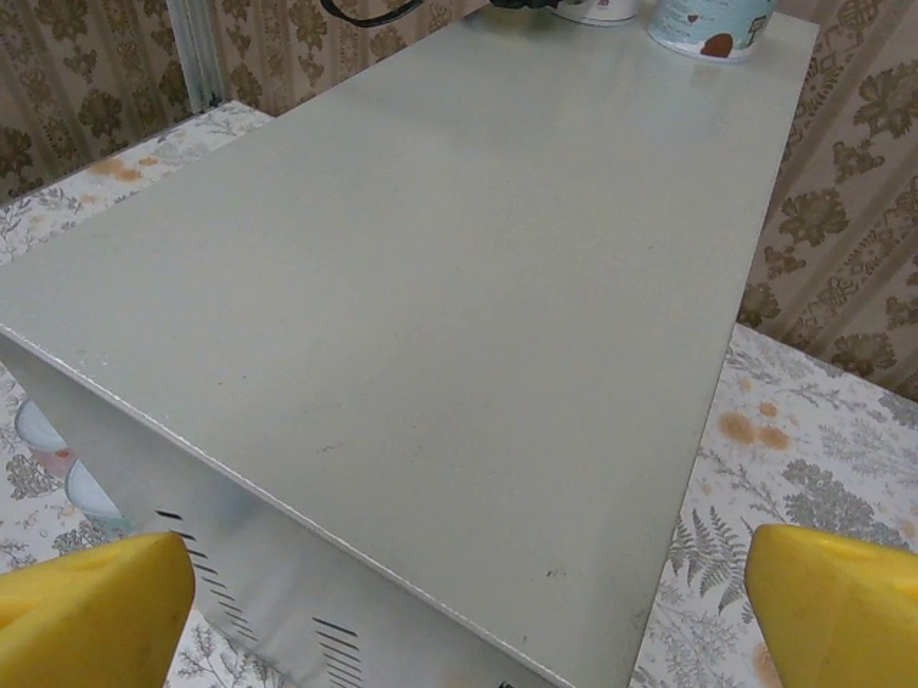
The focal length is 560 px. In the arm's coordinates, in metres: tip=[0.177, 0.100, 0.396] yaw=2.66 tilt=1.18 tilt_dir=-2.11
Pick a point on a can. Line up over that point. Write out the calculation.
Can: at (706, 29)
Spot straight below the gripper: (448, 624)
Offset right in the picture ≈ 0.157 m
Offset up in the picture ≈ 0.338 m
Picture right, in the arm's axes = (cos(yaw), sin(yaw)) = (cos(2.66), sin(2.66)) = (-0.886, 0.463)
Picture up, in the arm's axes = (-sin(yaw), cos(yaw)) = (-0.463, -0.886)
Move = offset right * picture right + offset up * picture up = 0.157 * (-0.886, 0.463) + 0.338 * (-0.463, -0.886) = (-0.296, -0.227) m
Target = tip + move = (0.177, 0.100) + (-0.296, -0.227) = (-0.119, -0.127) m
Distance to move = sqrt((-0.296)^2 + (-0.227)^2) = 0.373 m
Already lined up (within 0.02 m)? 0.373 >= 0.02, so no
